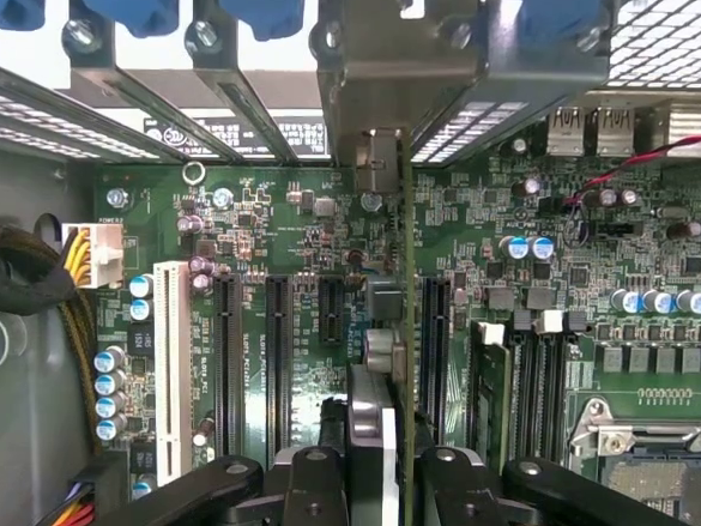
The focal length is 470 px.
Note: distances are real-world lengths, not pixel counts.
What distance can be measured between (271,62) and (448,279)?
119mm

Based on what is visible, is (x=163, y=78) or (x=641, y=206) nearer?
(x=163, y=78)

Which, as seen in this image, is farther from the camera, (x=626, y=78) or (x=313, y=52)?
(x=626, y=78)

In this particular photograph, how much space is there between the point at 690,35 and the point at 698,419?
0.156 meters

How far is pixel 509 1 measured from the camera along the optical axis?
7.1 cm

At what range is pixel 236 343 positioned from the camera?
18.6cm

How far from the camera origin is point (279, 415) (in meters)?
0.188

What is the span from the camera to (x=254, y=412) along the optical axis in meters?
0.188

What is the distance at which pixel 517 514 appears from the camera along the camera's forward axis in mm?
87

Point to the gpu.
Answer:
(404, 309)

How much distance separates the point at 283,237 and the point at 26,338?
92 millimetres

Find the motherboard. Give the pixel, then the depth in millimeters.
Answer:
(283, 237), 185 millimeters

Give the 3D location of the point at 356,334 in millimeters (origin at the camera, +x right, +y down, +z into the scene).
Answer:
(2, 29, 188)

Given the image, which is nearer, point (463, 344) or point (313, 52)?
point (313, 52)

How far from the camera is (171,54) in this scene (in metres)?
0.078

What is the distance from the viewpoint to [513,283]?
7.40 inches

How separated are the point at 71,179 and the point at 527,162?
0.176 m

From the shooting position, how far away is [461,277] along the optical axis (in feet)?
0.615

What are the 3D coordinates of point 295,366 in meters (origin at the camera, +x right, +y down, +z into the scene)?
(-0.022, 0.041, 0.188)
